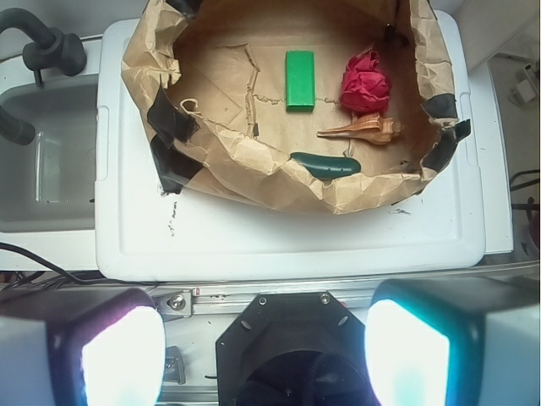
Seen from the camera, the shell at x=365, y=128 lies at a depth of 27.4 cm.
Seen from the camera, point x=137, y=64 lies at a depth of 21.5 cm.
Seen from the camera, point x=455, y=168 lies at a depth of 29.0 cm.
